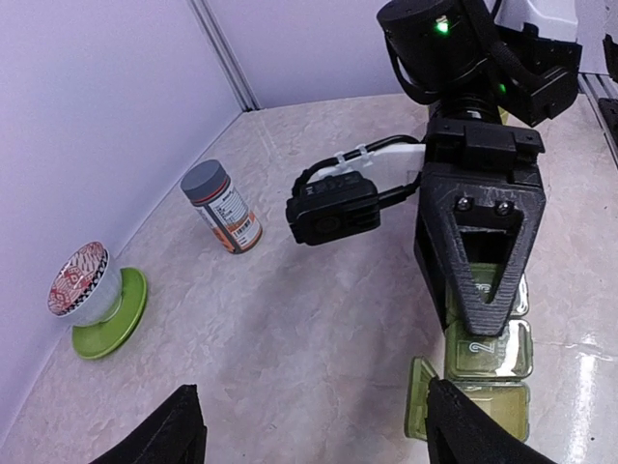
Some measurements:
[request] Along the gripper's pointing direction, would the green plate at (x=98, y=340) lie beyond a 10 in advance? Yes or no?
[reply] no
[request] Right or left: which way to slide the gripper toward the green plate at (x=98, y=340)?
[reply] left
